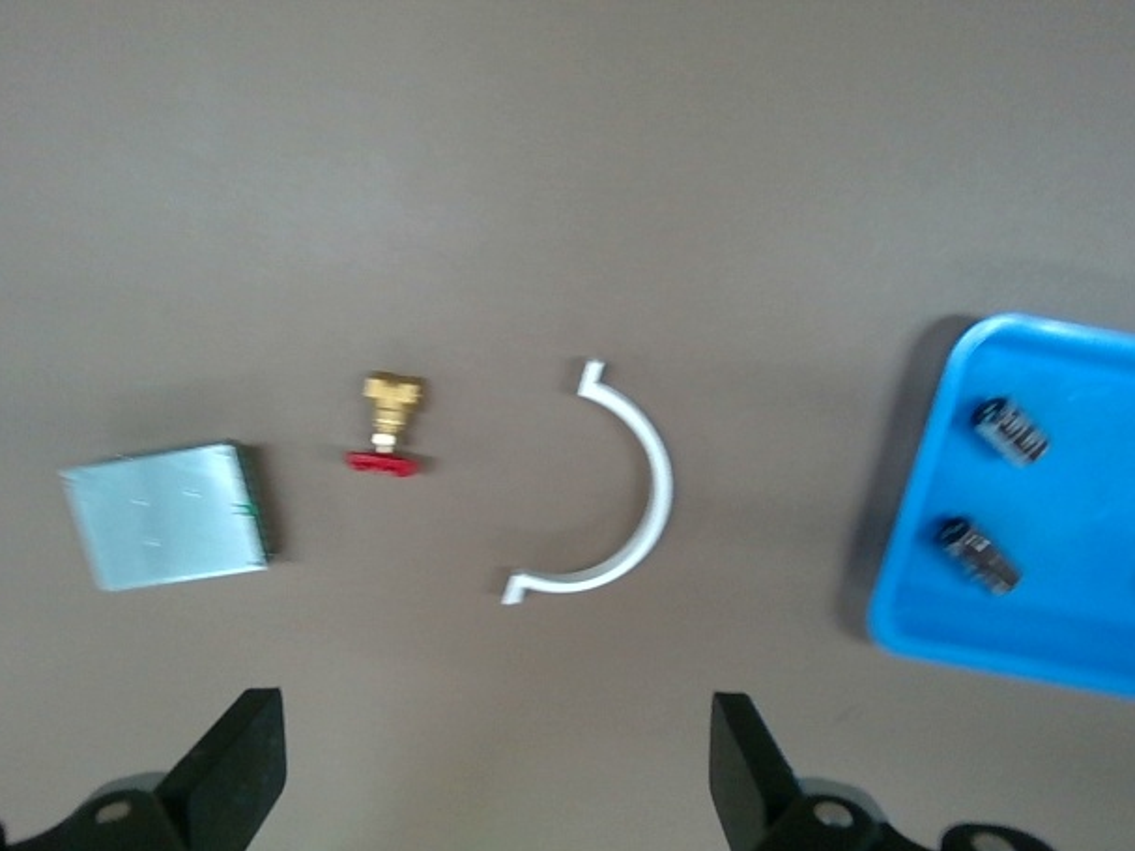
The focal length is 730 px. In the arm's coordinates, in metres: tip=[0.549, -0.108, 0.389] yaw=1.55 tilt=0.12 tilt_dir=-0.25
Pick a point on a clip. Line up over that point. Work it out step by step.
Clip: pixel (662, 490)
Spot straight below the gripper: (542, 433)
Error right in the picture ≈ 0.089 m
Error up in the picture ≈ -0.042 m
Picture right, in the arm's axes = (cos(yaw), sin(yaw)) = (cos(1.55), sin(1.55)) = (0.021, 1.000)
Picture up, in the arm's axes = (-sin(yaw), cos(yaw)) = (-1.000, 0.021)
Move = error right · picture right + error up · picture up = 0.089 · (0.021, 1.000) + (-0.042) · (-1.000, 0.021) = (0.044, 0.088) m
Target = tip + move = (0.549, -0.108) + (0.044, 0.088) = (0.593, -0.020) m
Length of the move = √(0.044² + 0.088²) = 0.098 m
Already lined up (within 0.02 m)? 0.098 ≥ 0.02, so no
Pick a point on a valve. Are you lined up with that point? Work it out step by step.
Valve: pixel (387, 419)
Spot straight below the gripper: (542, 433)
Error right in the picture ≈ -0.111 m
Error up in the picture ≈ 0.016 m
Picture right, in the arm's axes = (cos(yaw), sin(yaw)) = (cos(1.55), sin(1.55)) = (0.021, 1.000)
Picture up, in the arm's axes = (-sin(yaw), cos(yaw)) = (-1.000, 0.021)
Move = error right · picture right + error up · picture up = -0.111 · (0.021, 1.000) + 0.016 · (-1.000, 0.021) = (-0.018, -0.111) m
Target = tip + move = (0.549, -0.108) + (-0.018, -0.111) = (0.531, -0.219) m
Length of the move = √((-0.018)² + (-0.111)²) = 0.112 m
Lined up (within 0.02 m)? 0.112 ≥ 0.02, so no
